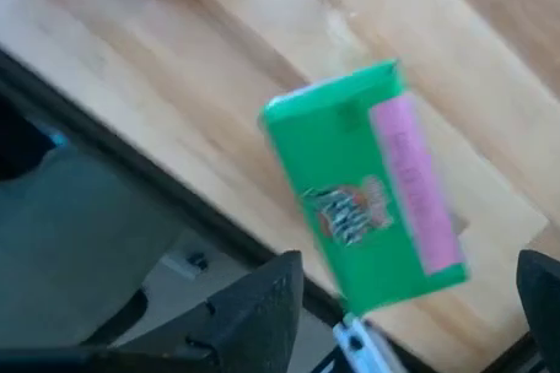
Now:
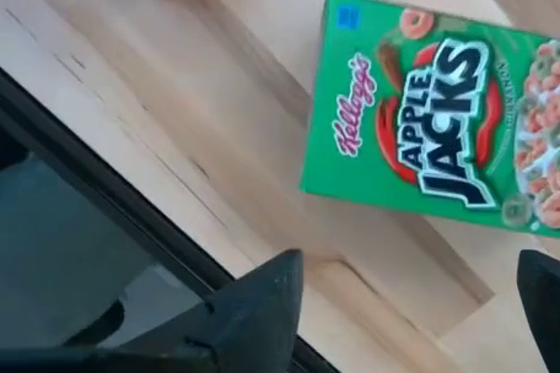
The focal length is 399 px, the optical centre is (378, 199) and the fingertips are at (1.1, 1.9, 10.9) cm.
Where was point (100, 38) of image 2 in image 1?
[116, 41]
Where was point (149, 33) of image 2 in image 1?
[157, 32]
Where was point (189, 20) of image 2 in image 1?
[192, 18]
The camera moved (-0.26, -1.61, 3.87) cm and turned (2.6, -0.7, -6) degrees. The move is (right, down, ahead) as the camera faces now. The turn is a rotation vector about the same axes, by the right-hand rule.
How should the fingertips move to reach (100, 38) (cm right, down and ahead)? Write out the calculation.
Same point in image 1: (116, 41)
Lens distortion: small
With the camera's turn undone = (116, 41) rotated by (-2.6, 0.7, 6) degrees = (144, 37)
Parallax in x = 144 - 100 = 44 px
Pixels from centre = 144 - 378 = -234 px
Depth = (focal length × move right - pixels from centre × move ahead) / parallax = (399 × (-0.26) - (-234) × 3.87) / 44 = (-103.74 - (-905.58)) / 44 = 801.84 / 44 = 18.2 cm
Right of the camera ≈ -12.9 cm
Down from the camera ≈ -7.4 cm
Offset = (right, down, depth) - fingertips = (-12.9, -7.4, 18.2) - (1.1, 1.9, 10.9) = (-14.0, -9.3, 7.3) cm
Would the fingertips close on that exact spot? no
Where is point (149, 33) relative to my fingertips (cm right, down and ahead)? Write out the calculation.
Same point in image 1: (157, 32)
Lens distortion: small
With the camera's turn undone = (157, 32) rotated by (-2.6, 0.7, 6) degrees = (185, 33)
Parallax in x = 185 - 149 = 36 px
Pixels from centre = 185 - 378 = -193 px
Depth = (focal length × move right - pixels from centre × move ahead) / parallax = (399 × (-0.26) - (-193) × 3.87) / 36 = (-103.74 - (-746.91)) / 36 = 643.17 / 36 = 17.9 cm
Right of the camera ≈ -10.5 cm
Down from the camera ≈ -7.5 cm
Offset = (right, down, depth) - fingertips = (-10.5, -7.5, 17.9) - (1.1, 1.9, 10.9) = (-11.6, -9.4, 7.0) cm
Would the fingertips close on that exact spot? no
